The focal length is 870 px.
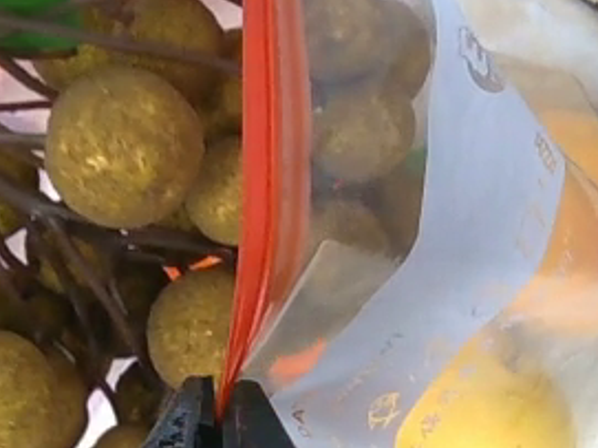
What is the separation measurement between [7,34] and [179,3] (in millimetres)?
32

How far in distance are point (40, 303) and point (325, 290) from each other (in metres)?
0.062

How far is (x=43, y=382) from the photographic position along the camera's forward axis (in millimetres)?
148

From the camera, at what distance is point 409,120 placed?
0.157m

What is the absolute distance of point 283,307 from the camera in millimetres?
134

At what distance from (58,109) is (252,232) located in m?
0.041

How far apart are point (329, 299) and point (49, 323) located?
6.0cm

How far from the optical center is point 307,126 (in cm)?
13.8

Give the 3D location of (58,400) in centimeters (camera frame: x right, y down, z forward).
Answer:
(-4.3, 3.2, 15.1)

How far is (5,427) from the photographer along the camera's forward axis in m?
0.142

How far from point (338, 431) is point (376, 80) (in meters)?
0.062

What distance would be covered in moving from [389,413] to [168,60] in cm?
7.6

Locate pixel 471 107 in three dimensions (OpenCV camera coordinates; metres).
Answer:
(0.033, -0.022, 0.170)

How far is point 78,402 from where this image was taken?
158 mm

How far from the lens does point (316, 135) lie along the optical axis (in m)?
0.140

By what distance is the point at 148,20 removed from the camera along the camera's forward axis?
155mm

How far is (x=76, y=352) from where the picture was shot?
0.170 m

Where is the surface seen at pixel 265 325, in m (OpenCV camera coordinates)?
(-0.005, 0.016, 0.131)
